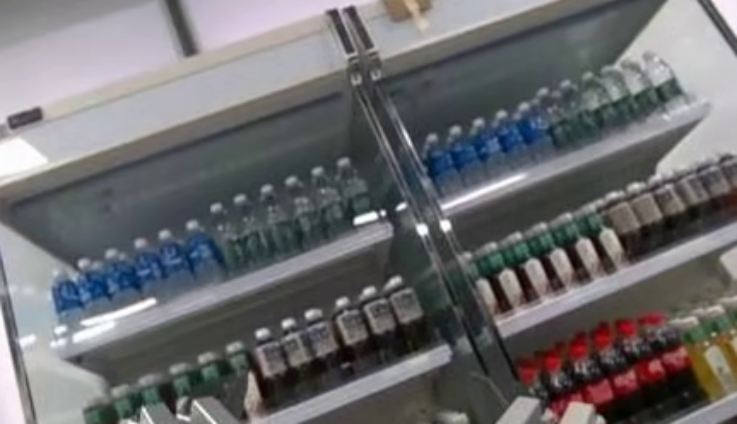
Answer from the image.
Prompt: Answer this for the image: pixel (353, 0) closer to the camera than pixel (214, 77)? Reply YES or NO.
Response: NO

Prompt: Of pixel (666, 416) and pixel (204, 175), which sits deeper in the scene?
Response: pixel (204, 175)

Prompt: Checking: how far is pixel (375, 419) from my camera right now (m)? Just the number.
Response: 1.56

Prompt: Say the depth of pixel (69, 294). Answer in m. Just the number.
Response: 1.34

Prompt: depth from camera for pixel (431, 400)
Answer in m. Just the number.
Response: 1.60

Prompt: What is the distance between pixel (353, 0) and pixel (666, 416), measured point to point (m)? Just the number.
Response: 2.06

